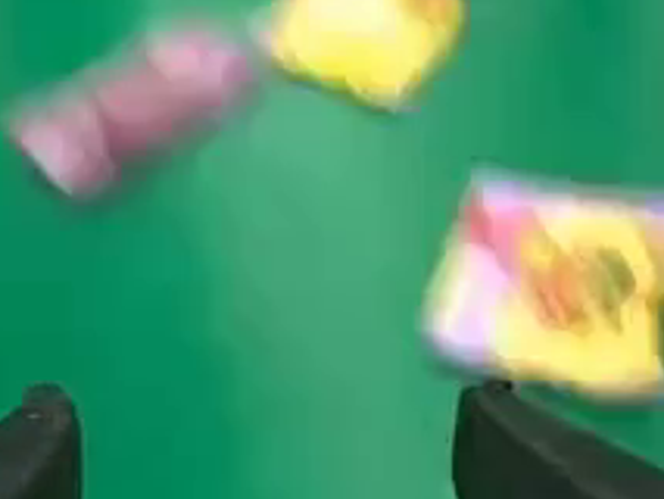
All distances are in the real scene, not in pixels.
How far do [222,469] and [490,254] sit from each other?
0.422ft

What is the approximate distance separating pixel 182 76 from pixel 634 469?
398mm

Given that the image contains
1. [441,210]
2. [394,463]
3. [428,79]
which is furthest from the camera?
[428,79]

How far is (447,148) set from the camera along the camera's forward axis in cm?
43.3

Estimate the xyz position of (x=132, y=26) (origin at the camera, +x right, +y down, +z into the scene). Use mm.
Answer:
(-101, -111, 496)

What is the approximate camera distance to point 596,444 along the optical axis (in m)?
0.10

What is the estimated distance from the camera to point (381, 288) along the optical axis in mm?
386

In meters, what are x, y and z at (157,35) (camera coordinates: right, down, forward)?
(-0.087, -0.105, 0.490)

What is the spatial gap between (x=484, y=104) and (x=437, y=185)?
52 mm

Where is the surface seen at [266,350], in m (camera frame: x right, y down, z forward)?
(-0.025, 0.037, 0.370)

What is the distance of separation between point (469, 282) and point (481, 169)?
0.203 ft

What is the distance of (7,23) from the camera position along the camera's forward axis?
0.50 m

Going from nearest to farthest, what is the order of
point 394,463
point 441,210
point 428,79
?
1. point 394,463
2. point 441,210
3. point 428,79

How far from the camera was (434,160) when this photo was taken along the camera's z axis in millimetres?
427

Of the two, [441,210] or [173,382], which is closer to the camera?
[173,382]

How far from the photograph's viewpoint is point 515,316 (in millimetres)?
367

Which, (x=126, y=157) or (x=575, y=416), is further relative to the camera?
(x=126, y=157)

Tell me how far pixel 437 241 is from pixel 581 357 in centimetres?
7.6

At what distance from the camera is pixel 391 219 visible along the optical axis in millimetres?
408

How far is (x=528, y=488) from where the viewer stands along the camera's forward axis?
0.09 m

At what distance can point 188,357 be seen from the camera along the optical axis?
36.9 centimetres

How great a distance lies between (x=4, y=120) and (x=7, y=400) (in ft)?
0.51

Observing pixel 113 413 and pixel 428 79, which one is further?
pixel 428 79
